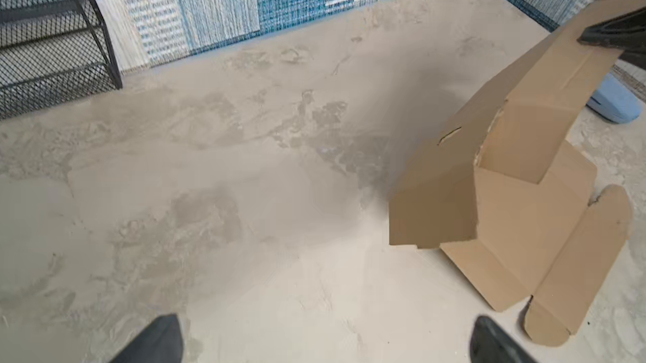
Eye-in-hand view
Along the gripper's pointing direction, would the box at (523, 215) lie beyond a 60 centimetres advance? Reply YES or NO.
NO
Left of the end effector or right of it, where's the box at (523, 215)?
right
